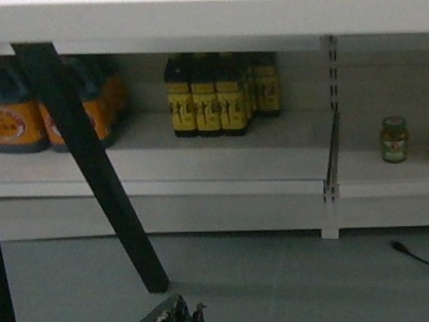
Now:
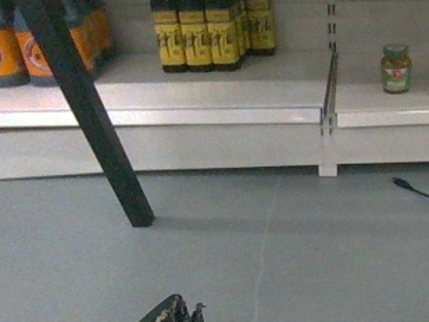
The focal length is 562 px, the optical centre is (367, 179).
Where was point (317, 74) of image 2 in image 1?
[320, 139]
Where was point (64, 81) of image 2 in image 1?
[92, 177]
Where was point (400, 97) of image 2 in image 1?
[398, 167]
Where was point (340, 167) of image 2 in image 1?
[342, 230]
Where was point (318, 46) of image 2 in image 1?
[321, 106]
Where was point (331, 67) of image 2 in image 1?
[333, 131]
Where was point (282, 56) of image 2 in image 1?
[287, 116]
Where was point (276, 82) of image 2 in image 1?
[282, 149]
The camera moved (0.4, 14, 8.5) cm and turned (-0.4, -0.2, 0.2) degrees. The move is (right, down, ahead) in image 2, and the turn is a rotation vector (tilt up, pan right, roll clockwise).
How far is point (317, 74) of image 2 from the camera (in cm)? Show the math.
In image 1: (320, 139)
Lens distortion: small
With the camera's turn undone = (320, 139) rotated by (0.4, 0.2, -0.2) degrees = (322, 135)
Disparity in y = 135 - 74 = 61 px
Pixels from centre = 135 - 179 = -44 px
Depth = (focal length * move down - pixels from centre * move ahead) / disparity = (562 * 14 - (-44) * 8.5) / 61 = (7868 - (-374)) / 61 = 8242 / 61 = 135.1 cm
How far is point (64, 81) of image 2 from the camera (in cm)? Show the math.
In image 1: (92, 177)
Lens distortion: small
With the camera's turn undone = (92, 177) rotated by (0.4, 0.2, -0.2) degrees = (94, 174)
Disparity in y = 174 - 81 = 93 px
Pixels from centre = 174 - 179 = -5 px
Depth = (focal length * move down - pixels from centre * move ahead) / disparity = (562 * 14 - (-5) * 8.5) / 93 = (7868 - (-42.5)) / 93 = 7910.5 / 93 = 85.1 cm
